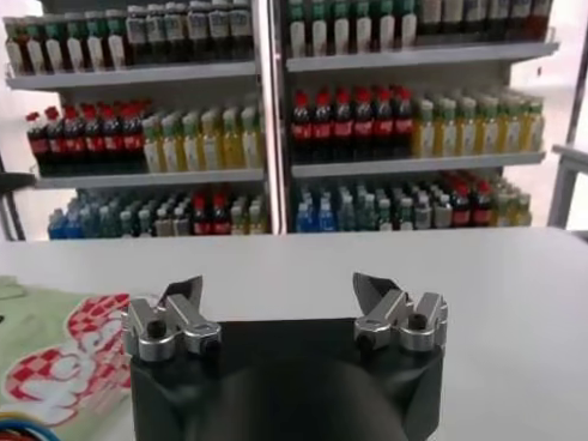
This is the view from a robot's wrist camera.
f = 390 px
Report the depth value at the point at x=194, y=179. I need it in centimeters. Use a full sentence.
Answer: The point at x=194, y=179 sits 142.8 centimeters from the camera.
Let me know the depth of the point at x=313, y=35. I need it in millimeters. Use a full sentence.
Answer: The camera is separated from the point at x=313, y=35 by 1312 millimeters.
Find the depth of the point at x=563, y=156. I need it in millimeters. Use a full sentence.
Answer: The camera is separated from the point at x=563, y=156 by 1176 millimeters.
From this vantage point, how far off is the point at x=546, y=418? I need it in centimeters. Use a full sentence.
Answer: Along the camera's viewing axis, the point at x=546, y=418 is 28.5 centimeters out.
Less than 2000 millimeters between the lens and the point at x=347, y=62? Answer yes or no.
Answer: Yes.
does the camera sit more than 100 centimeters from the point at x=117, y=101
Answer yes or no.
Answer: Yes.
